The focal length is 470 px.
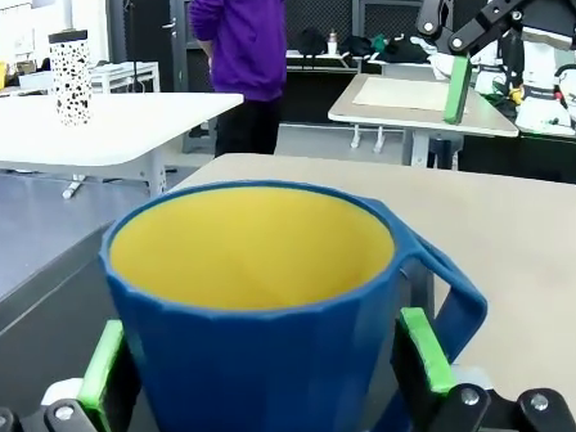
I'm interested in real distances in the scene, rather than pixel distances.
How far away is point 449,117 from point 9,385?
282mm

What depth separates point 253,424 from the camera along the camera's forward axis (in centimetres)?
10.1

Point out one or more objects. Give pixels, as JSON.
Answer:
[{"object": "mug", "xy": [255, 316]}]

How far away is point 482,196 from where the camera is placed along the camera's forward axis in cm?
47.9

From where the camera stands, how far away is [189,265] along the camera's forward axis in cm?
12.9

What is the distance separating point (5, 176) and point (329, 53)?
287.6 centimetres

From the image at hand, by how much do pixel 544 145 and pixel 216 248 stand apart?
1526 millimetres

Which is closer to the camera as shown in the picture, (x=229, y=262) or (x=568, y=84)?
(x=229, y=262)

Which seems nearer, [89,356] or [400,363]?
[400,363]

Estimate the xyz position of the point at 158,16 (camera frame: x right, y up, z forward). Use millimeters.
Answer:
(-1277, 1991, 4222)

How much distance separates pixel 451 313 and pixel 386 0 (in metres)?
4.23

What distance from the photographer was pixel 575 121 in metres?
1.45

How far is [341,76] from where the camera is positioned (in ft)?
12.90

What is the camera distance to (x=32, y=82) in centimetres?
260.0

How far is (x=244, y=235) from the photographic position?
0.444 ft

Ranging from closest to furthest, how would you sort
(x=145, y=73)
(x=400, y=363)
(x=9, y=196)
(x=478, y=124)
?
1. (x=400, y=363)
2. (x=478, y=124)
3. (x=9, y=196)
4. (x=145, y=73)

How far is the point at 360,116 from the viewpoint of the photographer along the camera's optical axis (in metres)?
1.31

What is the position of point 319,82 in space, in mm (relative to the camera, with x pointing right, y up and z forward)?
(286, 1177, 4012)
